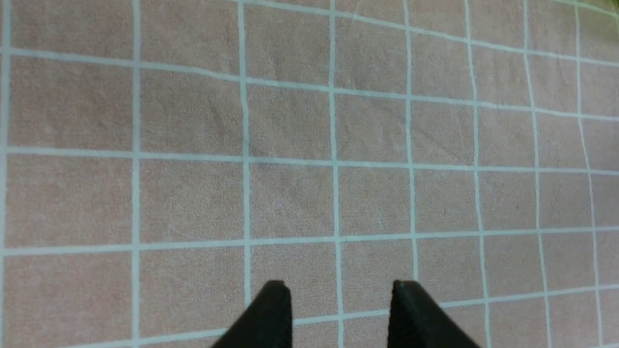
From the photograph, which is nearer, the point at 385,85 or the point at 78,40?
the point at 78,40

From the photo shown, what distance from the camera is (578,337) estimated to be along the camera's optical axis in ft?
1.123

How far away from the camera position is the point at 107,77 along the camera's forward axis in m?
0.227

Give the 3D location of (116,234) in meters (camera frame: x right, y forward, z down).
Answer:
(-0.081, 0.219, 0.026)

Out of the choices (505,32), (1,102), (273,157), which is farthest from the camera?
(505,32)

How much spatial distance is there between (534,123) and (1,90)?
1.021ft

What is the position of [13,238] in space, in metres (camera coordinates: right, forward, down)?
(-0.114, 0.202, 0.025)

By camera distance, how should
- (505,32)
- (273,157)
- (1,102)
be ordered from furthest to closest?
1. (505,32)
2. (273,157)
3. (1,102)

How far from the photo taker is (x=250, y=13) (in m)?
0.261

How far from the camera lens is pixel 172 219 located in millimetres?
230

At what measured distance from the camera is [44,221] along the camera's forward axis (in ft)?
0.682

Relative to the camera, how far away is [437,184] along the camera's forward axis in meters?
0.303

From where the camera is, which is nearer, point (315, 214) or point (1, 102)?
point (1, 102)

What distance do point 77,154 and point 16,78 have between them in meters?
0.037

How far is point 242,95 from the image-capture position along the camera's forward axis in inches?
10.00

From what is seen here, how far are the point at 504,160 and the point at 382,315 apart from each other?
0.450ft

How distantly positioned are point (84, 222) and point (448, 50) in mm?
231

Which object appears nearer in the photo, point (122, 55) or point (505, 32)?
point (122, 55)

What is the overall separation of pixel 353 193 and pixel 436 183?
2.33 inches

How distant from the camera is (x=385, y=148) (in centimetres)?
28.9

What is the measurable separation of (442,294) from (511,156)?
10.8 centimetres

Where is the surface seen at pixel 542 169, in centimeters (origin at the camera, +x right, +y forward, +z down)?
(16.1, 34.8, -0.3)

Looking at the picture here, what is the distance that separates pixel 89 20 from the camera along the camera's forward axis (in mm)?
226
